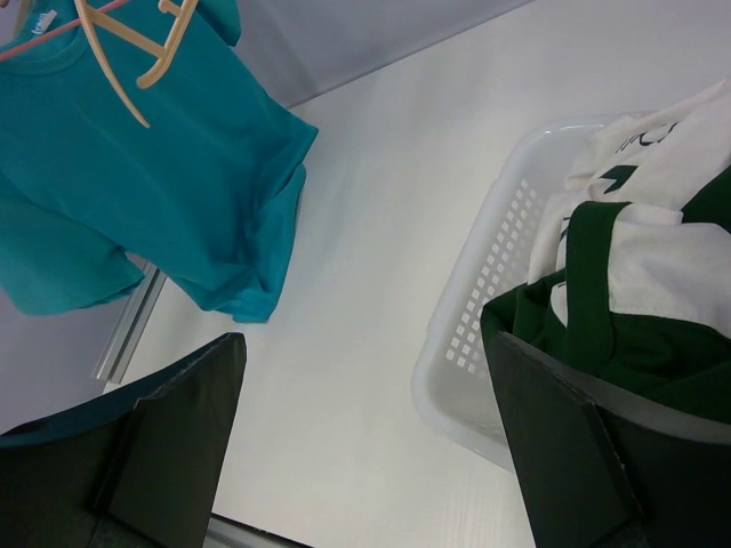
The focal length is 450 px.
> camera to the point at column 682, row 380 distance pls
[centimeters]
18.3 cm.
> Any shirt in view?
Yes.
